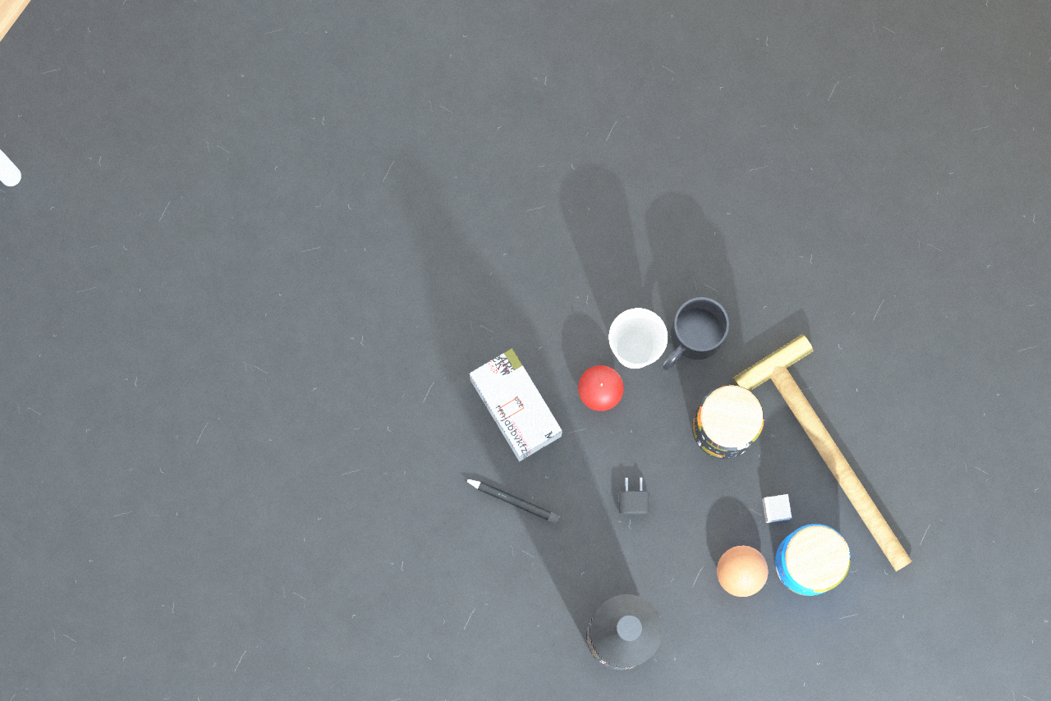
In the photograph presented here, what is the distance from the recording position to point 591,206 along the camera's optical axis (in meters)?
3.45

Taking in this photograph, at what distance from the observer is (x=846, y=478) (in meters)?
3.37

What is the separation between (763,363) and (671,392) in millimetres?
128

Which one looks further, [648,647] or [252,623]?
[252,623]

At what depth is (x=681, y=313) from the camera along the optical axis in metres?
3.41

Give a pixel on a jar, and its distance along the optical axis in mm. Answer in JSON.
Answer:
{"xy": [727, 421], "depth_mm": 3276}

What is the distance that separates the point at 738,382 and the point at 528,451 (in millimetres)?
297

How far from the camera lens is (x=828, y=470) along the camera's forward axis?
339.9 cm

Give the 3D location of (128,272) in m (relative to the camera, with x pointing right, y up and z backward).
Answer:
(-0.532, 0.105, -3.436)

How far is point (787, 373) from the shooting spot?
11.138ft

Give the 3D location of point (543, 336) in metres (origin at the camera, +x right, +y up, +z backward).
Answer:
(0.024, 0.018, -3.424)

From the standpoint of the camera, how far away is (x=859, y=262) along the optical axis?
343.9 cm

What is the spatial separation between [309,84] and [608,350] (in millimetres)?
544

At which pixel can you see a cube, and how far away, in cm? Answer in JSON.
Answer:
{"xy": [777, 508], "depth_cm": 336.0}

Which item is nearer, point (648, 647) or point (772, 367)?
point (648, 647)

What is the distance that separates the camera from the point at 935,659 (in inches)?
132.41

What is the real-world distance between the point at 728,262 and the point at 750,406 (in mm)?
249

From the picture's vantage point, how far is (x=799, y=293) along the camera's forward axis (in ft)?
11.26
